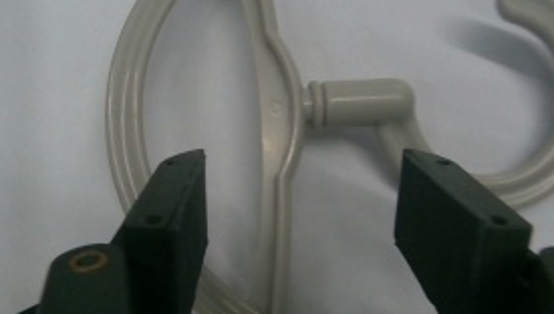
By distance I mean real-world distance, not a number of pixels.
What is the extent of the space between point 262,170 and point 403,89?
44 millimetres

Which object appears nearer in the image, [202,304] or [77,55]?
[202,304]

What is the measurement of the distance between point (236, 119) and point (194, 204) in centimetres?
5.5

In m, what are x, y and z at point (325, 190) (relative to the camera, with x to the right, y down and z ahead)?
(0.014, 0.010, 0.131)

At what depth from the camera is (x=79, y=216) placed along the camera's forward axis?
0.132 meters

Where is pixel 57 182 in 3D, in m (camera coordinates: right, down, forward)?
(-0.068, 0.008, 0.134)

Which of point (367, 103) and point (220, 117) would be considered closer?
point (367, 103)

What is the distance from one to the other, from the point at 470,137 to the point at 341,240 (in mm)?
49

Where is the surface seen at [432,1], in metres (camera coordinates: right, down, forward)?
(0.049, -0.049, 0.141)

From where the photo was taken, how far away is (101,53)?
0.461 ft

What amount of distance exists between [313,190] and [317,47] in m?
0.045

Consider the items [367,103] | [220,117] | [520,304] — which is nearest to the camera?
[520,304]

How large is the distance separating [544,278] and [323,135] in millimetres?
78

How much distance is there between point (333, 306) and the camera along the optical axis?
12.5 cm

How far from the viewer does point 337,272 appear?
127mm

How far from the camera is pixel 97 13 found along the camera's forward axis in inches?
5.63

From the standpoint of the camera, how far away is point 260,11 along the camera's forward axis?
0.127 meters

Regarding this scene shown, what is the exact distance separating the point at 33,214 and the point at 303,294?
0.086 metres

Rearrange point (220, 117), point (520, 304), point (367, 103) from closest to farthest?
point (520, 304) → point (367, 103) → point (220, 117)

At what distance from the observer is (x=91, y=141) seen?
135mm

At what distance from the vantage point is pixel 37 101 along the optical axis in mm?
138

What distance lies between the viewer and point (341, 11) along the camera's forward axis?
0.141 metres
